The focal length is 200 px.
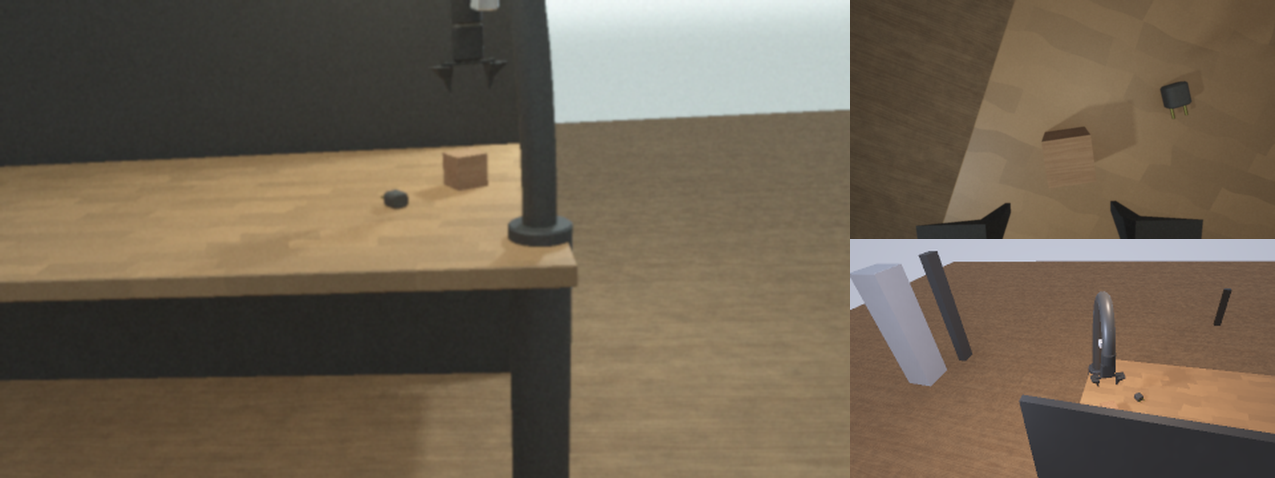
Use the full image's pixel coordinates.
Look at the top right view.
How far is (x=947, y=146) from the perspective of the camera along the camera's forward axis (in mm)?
937

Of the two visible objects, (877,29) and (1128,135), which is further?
(877,29)

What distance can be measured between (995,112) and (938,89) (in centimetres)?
76.1

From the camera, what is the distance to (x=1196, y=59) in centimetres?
29.5

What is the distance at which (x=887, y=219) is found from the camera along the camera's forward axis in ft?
3.219

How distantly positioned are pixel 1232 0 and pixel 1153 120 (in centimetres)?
19.8

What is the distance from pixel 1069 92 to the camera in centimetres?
29.9

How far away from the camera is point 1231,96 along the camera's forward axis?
30.3 centimetres

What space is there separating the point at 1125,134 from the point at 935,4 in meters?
0.973

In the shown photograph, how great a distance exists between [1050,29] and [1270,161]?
1.290 ft

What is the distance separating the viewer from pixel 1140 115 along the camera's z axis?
1.001ft

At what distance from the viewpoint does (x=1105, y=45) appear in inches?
11.44

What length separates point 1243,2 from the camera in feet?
0.936

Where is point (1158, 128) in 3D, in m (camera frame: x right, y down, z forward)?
(0.146, 0.015, 0.308)

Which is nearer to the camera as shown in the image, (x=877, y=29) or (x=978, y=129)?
(x=978, y=129)

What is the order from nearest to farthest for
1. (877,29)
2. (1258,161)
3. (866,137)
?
1. (1258,161)
2. (877,29)
3. (866,137)

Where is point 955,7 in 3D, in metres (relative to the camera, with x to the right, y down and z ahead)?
(-0.450, -0.470, 0.856)

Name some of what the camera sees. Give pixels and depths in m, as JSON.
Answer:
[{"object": "plug", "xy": [1176, 96], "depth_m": 0.276}]
